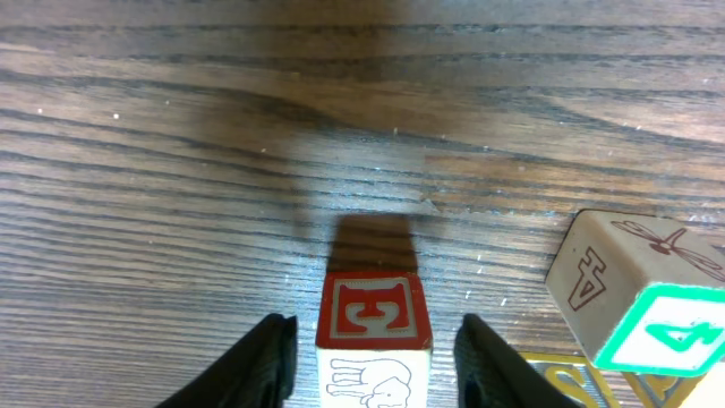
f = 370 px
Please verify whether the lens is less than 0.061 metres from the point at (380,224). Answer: no
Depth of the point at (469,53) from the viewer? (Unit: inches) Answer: roughly 3.3 inches
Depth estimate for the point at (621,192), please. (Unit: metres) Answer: roughly 0.102 metres
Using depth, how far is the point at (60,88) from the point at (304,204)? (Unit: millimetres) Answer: roughly 66 millimetres
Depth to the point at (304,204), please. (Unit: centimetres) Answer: roughly 10.5 centimetres
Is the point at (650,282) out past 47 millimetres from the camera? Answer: yes
